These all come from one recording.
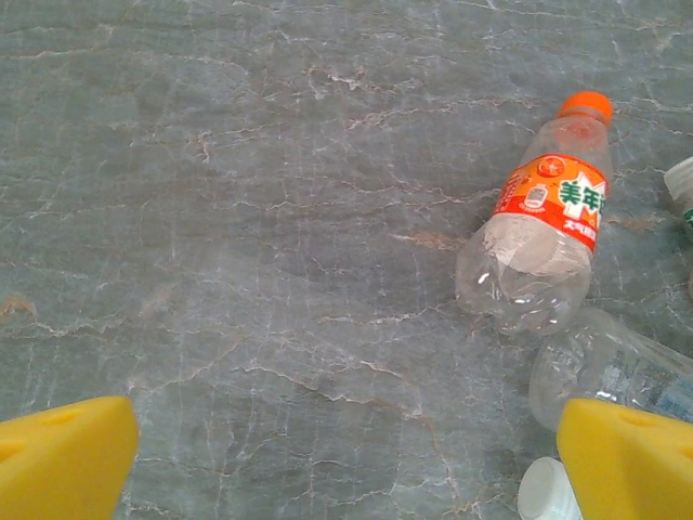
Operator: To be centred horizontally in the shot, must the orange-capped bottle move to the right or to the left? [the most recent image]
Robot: left
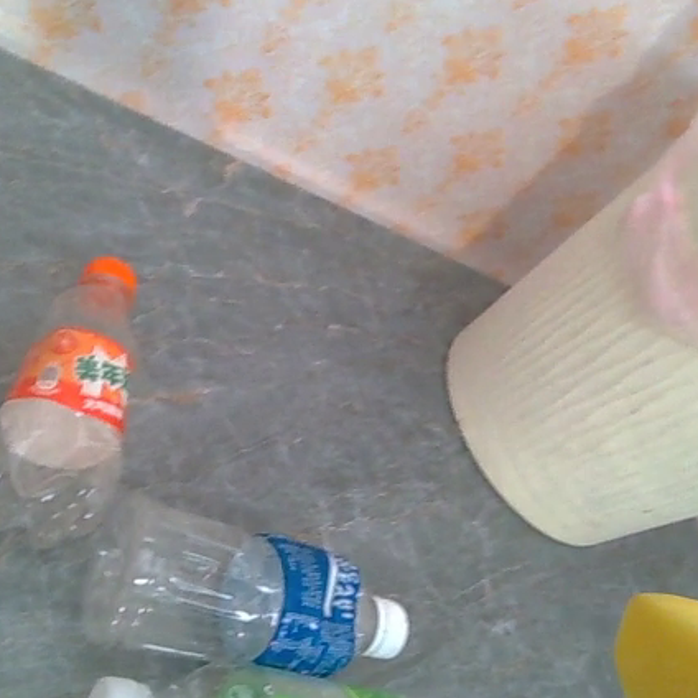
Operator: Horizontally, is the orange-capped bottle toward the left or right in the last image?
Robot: left
